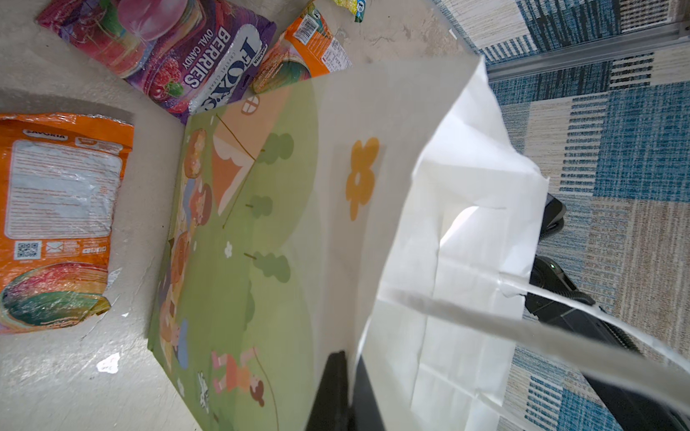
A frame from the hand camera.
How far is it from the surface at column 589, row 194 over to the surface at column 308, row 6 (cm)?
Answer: The vector from the surface at column 589, row 194 to the surface at column 308, row 6 has a length of 67.5 centimetres.
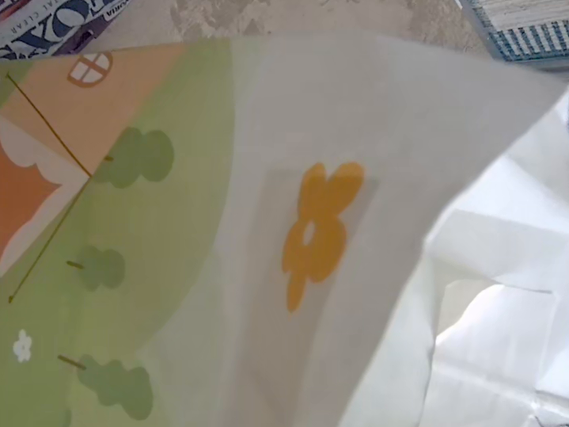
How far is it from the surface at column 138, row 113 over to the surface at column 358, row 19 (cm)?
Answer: The vector from the surface at column 138, row 113 to the surface at column 358, row 19 has a length of 42.6 centimetres.
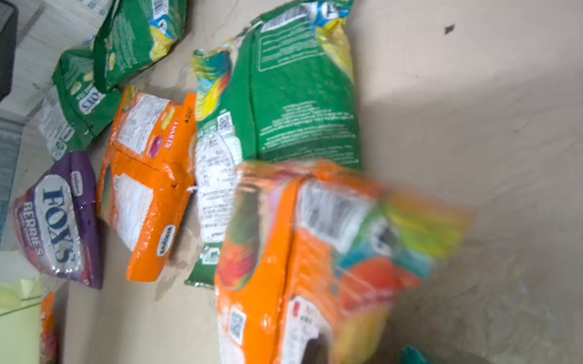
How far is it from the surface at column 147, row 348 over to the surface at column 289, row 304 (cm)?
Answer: The vector from the surface at column 147, row 348 to the surface at column 289, row 304 has a length of 22.0 centimetres.
